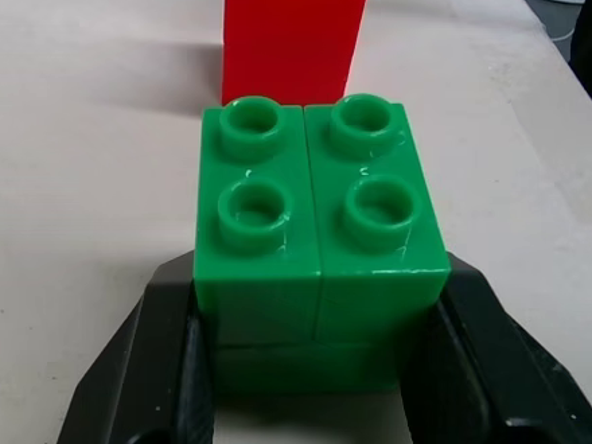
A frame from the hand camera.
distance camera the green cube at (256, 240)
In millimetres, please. 68 millimetres
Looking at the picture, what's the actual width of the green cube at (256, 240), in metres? 0.016 metres
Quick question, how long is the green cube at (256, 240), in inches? 1.5 inches
